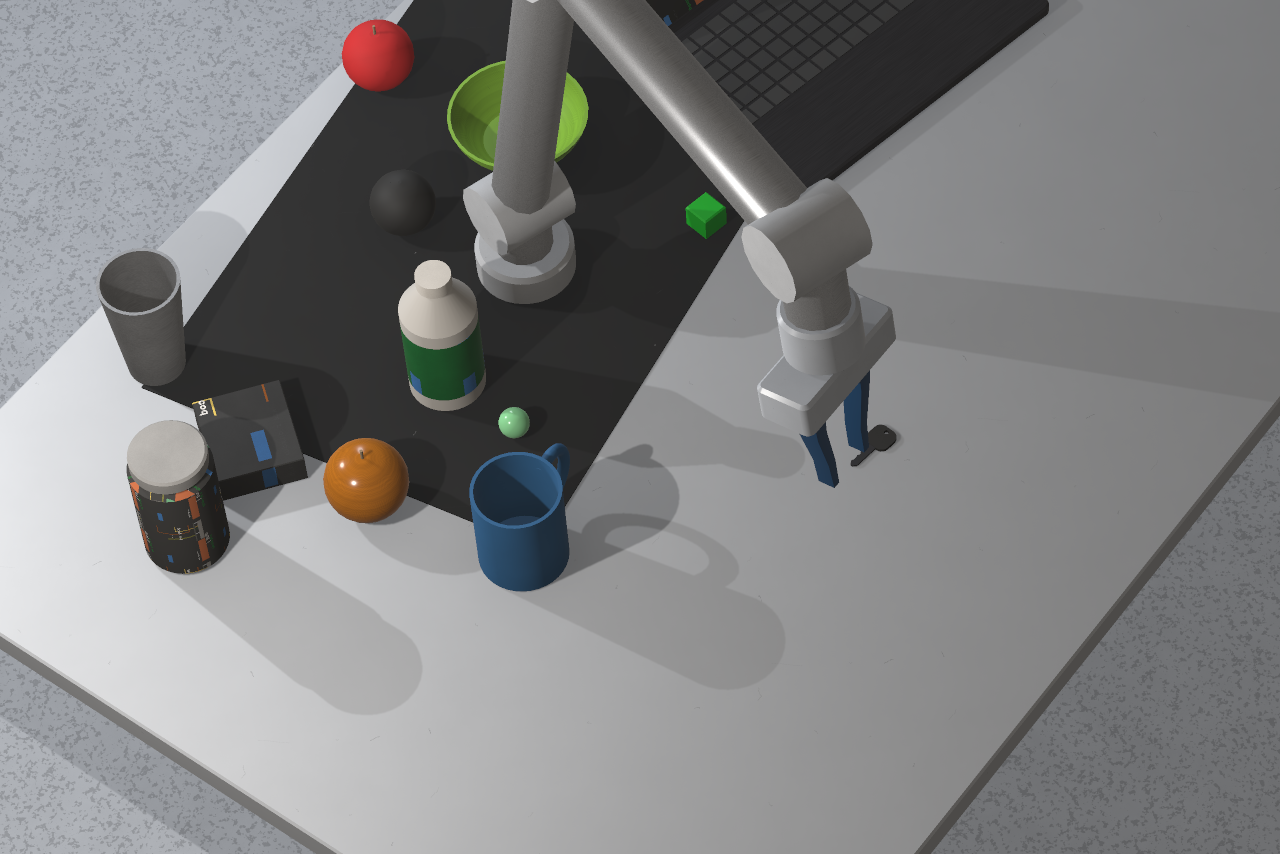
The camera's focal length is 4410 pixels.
**Question:** If I'm looking through this camera, how far away is the mug @ <521, 518>, in m? No need to be exact.
**Answer:** 3.6

**Question:** the depth at the bottle @ <441, 339>, in m? No need to be exact.
**Answer:** 3.6

**Question:** Would the ball @ <514, 422> be more than 2 m from the camera in this shot?
**Answer:** Yes.

**Question:** depth of the jar @ <177, 497>
(Unit: m) No need to be exact.
**Answer:** 3.5

**Question:** Camera distance of pixel <556, 526>, in m? No need to be exact.
**Answer:** 3.5

**Question:** please estimate depth for pixel <428, 282>
(Unit: m) No need to be exact.
**Answer:** 3.6

**Question:** Looking at this photo, what's the depth of pixel <732, 718>, in m? No need to be exact.
**Answer:** 3.5

**Question:** In this picture, how far from the camera is pixel <1236, 11>, in m? No need to be exact.
**Answer:** 3.9

